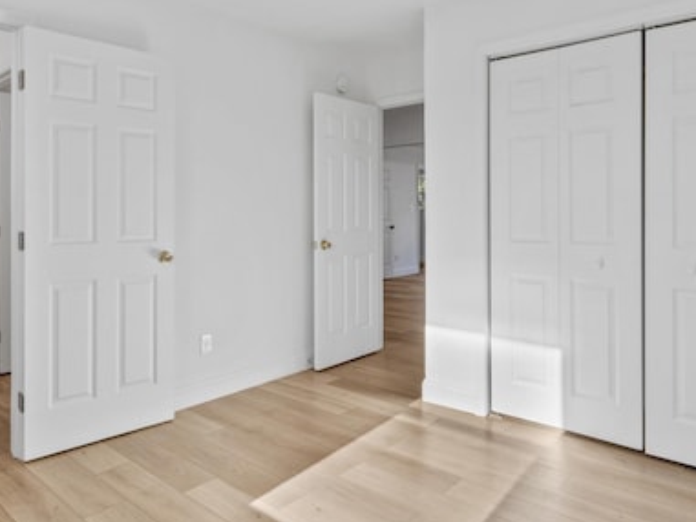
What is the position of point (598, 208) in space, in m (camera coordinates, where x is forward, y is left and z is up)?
(2.86, -1.30, 0.28)

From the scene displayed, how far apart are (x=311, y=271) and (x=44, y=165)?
2.13m

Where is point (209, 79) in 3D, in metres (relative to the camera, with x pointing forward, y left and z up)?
(3.41, 0.91, 1.20)

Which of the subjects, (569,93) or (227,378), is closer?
(569,93)

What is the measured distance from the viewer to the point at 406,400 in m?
3.56

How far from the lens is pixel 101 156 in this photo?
2771 mm

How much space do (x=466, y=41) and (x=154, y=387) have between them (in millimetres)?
2745

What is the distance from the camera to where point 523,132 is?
3067 millimetres

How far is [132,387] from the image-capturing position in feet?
9.84

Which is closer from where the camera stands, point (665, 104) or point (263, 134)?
point (665, 104)

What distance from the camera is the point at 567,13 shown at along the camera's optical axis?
284 centimetres

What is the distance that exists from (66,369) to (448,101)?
263cm

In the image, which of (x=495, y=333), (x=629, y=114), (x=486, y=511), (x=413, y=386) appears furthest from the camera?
(x=413, y=386)

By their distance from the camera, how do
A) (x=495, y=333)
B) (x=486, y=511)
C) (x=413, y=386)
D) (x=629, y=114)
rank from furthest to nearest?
(x=413, y=386)
(x=495, y=333)
(x=629, y=114)
(x=486, y=511)

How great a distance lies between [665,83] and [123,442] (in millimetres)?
3272

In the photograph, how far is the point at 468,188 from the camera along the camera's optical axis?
3266mm

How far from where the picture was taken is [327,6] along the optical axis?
11.0 ft

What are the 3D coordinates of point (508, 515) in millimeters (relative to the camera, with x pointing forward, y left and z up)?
(2264, -633, -1003)

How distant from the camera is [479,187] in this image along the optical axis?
3220 mm

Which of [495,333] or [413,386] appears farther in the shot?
[413,386]

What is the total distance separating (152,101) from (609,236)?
2.57 meters

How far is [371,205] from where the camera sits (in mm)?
4523

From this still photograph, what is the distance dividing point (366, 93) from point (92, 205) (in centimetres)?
265
